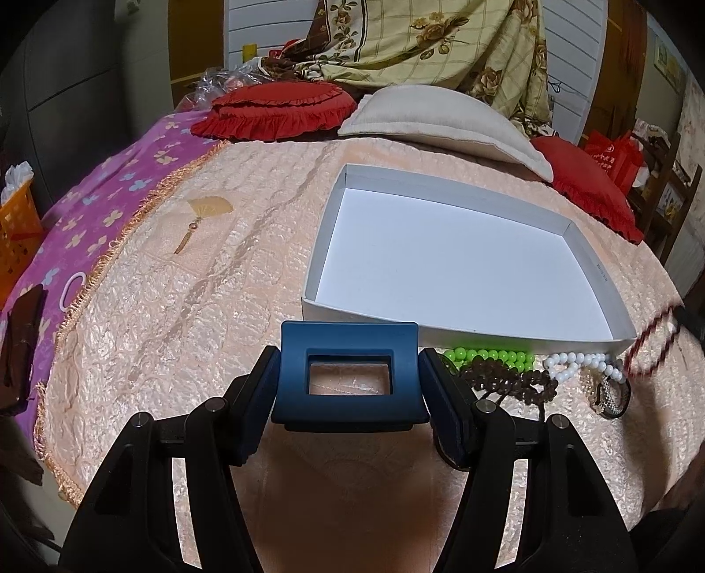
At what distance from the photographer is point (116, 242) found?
23.2cm

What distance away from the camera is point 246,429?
0.070 m

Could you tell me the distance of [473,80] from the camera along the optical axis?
701 mm

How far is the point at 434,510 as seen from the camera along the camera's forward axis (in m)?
0.108

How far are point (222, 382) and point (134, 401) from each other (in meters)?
0.070

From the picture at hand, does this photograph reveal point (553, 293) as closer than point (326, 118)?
Yes

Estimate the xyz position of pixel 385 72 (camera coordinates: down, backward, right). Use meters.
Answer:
(-0.764, -0.726, 0.130)

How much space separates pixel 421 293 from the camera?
21.2cm

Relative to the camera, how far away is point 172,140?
0.457 m

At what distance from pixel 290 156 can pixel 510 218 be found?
331 millimetres

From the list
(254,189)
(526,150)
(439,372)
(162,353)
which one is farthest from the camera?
(526,150)

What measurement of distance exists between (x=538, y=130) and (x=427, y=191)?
990 millimetres

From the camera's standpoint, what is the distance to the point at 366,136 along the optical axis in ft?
1.424

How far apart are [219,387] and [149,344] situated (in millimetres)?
72

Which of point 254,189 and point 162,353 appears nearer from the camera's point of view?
point 162,353

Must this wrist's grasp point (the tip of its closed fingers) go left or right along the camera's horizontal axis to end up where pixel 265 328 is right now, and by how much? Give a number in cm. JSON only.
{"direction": "left", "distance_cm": 5.6}

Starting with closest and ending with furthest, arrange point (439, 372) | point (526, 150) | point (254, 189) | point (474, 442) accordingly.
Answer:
1. point (474, 442)
2. point (439, 372)
3. point (254, 189)
4. point (526, 150)

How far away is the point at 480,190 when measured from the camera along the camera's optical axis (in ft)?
0.955

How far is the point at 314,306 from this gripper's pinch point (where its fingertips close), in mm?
48

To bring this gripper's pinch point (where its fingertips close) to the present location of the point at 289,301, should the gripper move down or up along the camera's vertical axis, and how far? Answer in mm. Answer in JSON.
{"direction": "up", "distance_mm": 26}

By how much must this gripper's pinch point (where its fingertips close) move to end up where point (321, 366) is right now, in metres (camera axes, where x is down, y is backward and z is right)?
(0.014, -0.036, -0.017)

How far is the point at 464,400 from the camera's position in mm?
77

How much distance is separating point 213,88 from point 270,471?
94.3 centimetres

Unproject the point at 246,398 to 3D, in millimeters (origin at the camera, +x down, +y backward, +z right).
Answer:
(36, -81, -34)

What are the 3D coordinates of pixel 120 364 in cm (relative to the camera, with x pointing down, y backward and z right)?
(5.6, -14.3, -16.9)

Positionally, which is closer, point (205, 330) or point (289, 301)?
point (205, 330)

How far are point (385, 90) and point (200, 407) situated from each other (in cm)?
61.6
